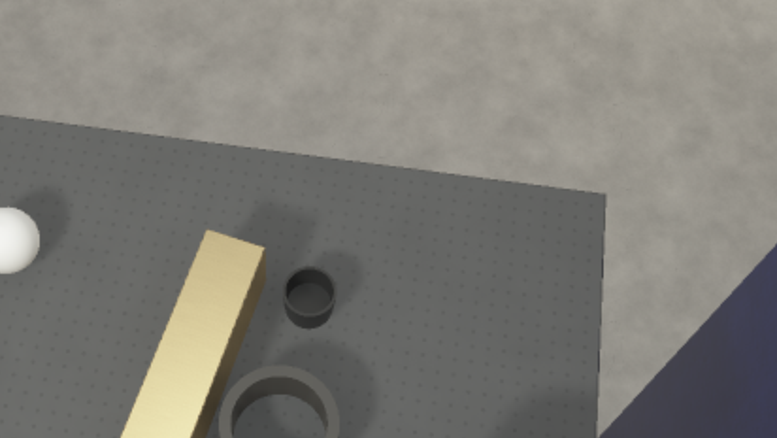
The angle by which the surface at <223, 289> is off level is 0 degrees.
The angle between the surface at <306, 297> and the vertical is 90 degrees.
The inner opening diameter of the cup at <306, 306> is 1.6 inches.
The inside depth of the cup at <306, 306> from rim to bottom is 1.1 inches.
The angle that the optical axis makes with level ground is 64 degrees.
